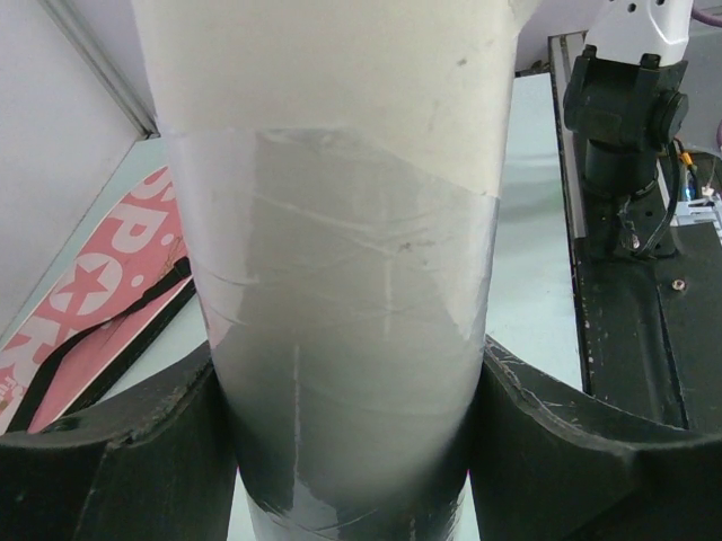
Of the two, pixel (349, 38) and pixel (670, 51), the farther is pixel (670, 51).
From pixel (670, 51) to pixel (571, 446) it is 39 cm.
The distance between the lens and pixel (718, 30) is 60 cm.
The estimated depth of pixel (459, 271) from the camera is 8 cm.
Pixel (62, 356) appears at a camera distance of 56 cm.
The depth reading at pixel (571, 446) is 7 cm.
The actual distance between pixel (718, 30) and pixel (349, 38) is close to 76 cm.
